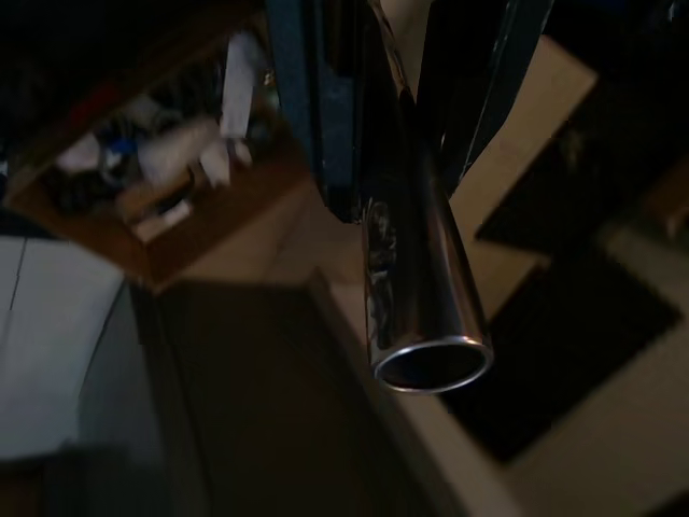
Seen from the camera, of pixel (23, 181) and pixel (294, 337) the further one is pixel (294, 337).
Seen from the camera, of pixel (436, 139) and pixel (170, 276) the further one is pixel (170, 276).
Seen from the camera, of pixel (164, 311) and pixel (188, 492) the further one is pixel (164, 311).
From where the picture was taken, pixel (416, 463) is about 32.9 inches away.
